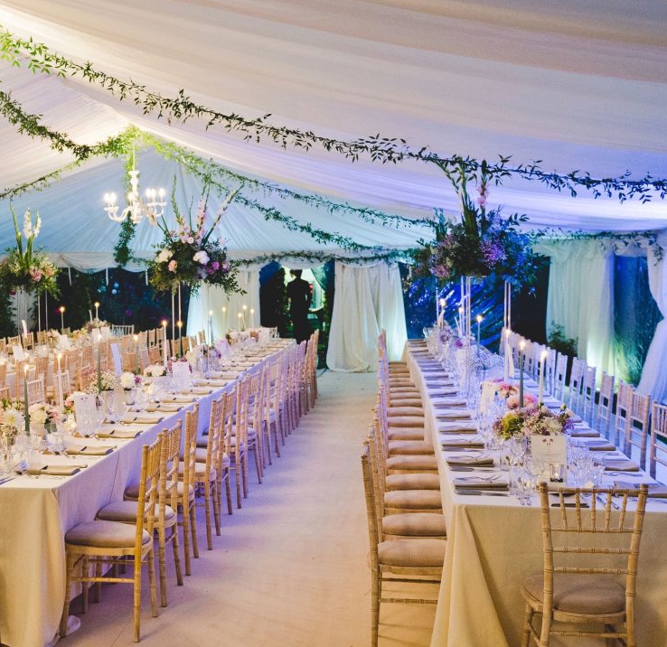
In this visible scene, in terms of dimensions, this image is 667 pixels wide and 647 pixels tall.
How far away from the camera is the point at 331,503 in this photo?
277 inches

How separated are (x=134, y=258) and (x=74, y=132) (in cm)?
777

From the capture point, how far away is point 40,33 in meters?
6.09

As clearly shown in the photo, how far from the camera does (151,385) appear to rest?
296 inches

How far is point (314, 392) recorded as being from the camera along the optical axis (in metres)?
12.9

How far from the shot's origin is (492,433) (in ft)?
16.6

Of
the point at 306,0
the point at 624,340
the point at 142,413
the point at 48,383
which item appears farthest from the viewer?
the point at 624,340

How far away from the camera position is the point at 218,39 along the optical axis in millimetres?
4083

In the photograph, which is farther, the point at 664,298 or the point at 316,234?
the point at 316,234

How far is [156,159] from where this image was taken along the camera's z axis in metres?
13.1

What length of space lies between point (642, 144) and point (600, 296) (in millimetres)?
8799

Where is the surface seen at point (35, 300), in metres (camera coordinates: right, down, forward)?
(-6.56, -0.50, 19.06)

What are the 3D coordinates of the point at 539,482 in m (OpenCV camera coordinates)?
(0.93, 0.72, 3.83)

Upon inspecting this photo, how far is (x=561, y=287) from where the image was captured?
51.1ft

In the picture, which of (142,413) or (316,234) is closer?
(142,413)

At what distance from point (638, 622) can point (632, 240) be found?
9072 millimetres

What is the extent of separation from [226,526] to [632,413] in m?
3.14

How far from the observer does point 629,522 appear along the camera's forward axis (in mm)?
3813

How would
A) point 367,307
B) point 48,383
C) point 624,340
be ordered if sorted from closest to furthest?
point 48,383, point 624,340, point 367,307

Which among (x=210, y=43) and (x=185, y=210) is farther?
(x=185, y=210)

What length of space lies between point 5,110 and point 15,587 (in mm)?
5481

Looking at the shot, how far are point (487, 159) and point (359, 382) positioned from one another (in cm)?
965

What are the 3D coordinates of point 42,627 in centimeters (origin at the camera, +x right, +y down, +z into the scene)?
(-141, 148, 416)
